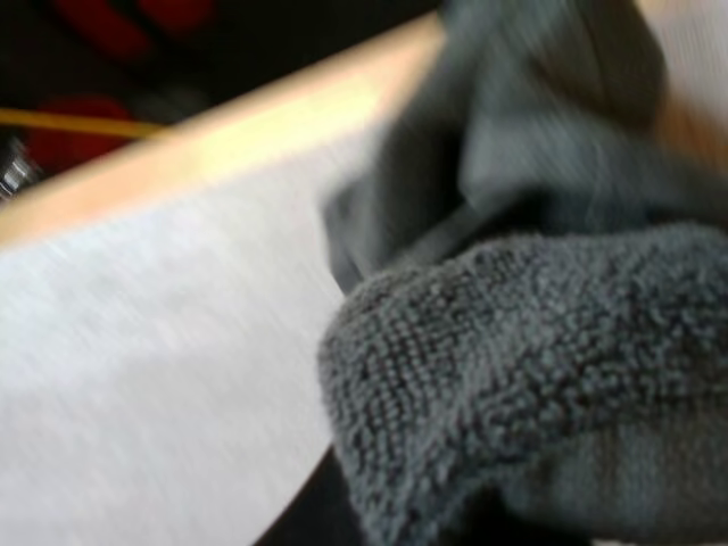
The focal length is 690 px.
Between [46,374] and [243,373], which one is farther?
[46,374]

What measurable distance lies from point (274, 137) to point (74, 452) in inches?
11.28

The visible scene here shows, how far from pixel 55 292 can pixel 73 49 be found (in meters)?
0.648

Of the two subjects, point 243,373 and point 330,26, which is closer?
point 243,373

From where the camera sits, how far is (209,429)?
46.3 centimetres

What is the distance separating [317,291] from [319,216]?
5.7 cm

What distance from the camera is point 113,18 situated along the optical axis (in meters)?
1.035

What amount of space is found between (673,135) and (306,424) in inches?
10.17

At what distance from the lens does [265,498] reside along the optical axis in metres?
0.417

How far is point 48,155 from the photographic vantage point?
121.4cm

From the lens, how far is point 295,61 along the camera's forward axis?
3.909ft

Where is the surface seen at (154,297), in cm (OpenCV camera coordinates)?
(-17.3, 1.1, 55.1)

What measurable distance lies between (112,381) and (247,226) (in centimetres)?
16.2

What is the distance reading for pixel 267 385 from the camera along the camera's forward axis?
45.0cm

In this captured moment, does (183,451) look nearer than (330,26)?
Yes

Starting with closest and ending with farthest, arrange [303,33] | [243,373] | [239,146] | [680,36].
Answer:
[680,36]
[243,373]
[239,146]
[303,33]

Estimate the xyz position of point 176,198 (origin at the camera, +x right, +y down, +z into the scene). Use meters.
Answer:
(-0.164, -0.072, 0.584)

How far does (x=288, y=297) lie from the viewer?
1.535 feet

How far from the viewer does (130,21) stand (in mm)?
975

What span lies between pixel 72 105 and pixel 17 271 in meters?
0.571

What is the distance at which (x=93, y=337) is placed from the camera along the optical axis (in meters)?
0.576

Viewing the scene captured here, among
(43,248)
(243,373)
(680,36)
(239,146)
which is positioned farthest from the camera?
(43,248)

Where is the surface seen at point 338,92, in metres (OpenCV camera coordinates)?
(-0.025, -0.141, 0.513)
